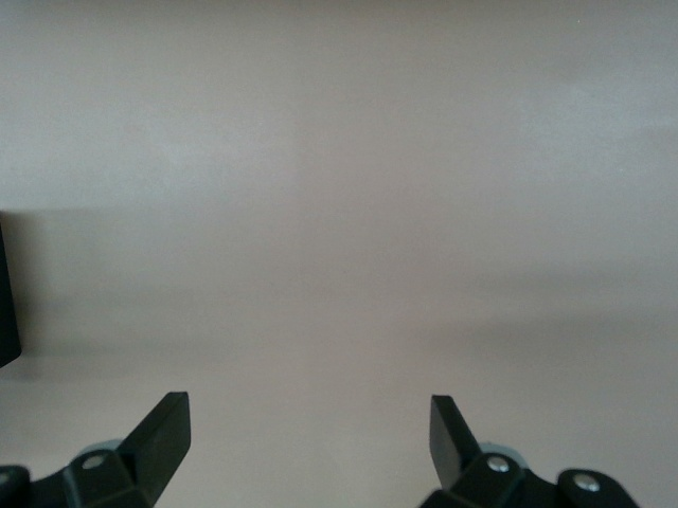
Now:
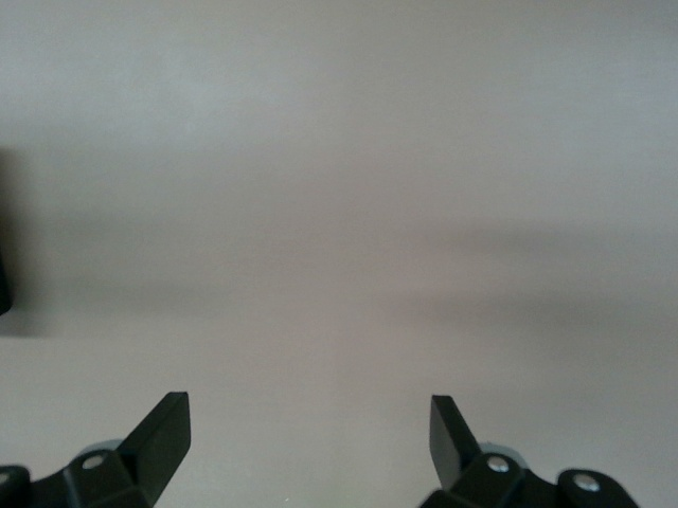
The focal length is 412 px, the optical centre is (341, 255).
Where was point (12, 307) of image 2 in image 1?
[21, 354]
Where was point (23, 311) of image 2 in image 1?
[31, 358]
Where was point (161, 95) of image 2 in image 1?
[143, 158]
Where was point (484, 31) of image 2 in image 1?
[403, 79]
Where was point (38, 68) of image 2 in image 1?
[41, 147]
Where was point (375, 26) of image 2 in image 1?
[314, 85]
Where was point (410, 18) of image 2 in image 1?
[341, 76]
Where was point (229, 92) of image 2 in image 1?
[199, 150]
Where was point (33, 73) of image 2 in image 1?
[37, 151]
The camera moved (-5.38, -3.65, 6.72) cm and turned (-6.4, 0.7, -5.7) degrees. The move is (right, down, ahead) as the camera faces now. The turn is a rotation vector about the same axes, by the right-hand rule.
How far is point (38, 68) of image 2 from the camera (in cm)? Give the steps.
Match in image 1: (41, 147)
Lens distortion: small
Without the rotation = (41, 147) rotated by (6.4, -0.7, 5.7) degrees = (36, 63)
Parallax in y = 63 - 68 = -5 px, too small to triangulate
Depth by eye ≈ 47.2 cm
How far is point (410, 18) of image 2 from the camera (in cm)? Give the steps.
Match in image 1: (341, 76)
Lens distortion: small
Without the rotation = (341, 76) rotated by (6.4, -0.7, 5.7) degrees = (357, 19)
Parallax in x = 357 - 410 = -53 px
Pixels from centre = 357 - 341 = 16 px
Depth = (focal length * move right - pixels from centre * move ahead) / parallax = (412 * (-5.38) - 16 * 6.72) / (-53) = (-2216.56 - 107.52) / (-53) = -2324.08 / (-53) = 43.9 cm
